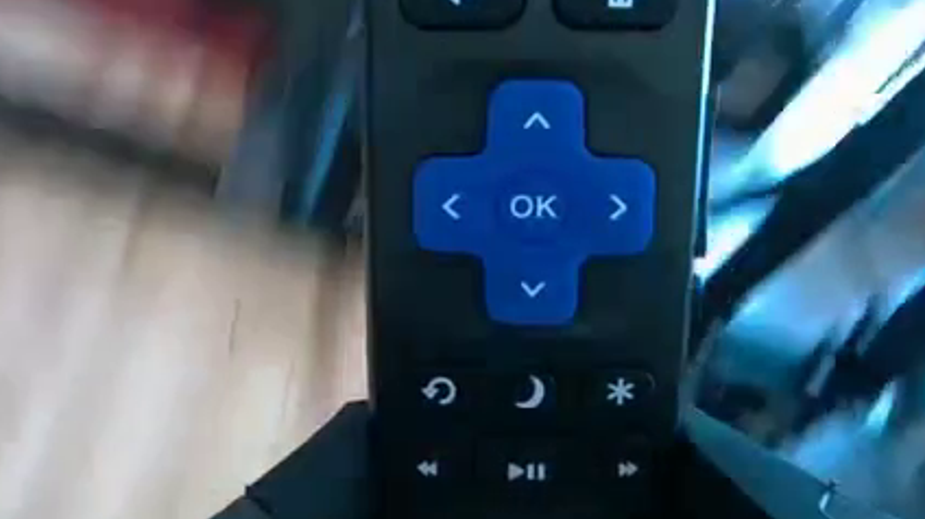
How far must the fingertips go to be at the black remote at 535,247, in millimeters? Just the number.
39
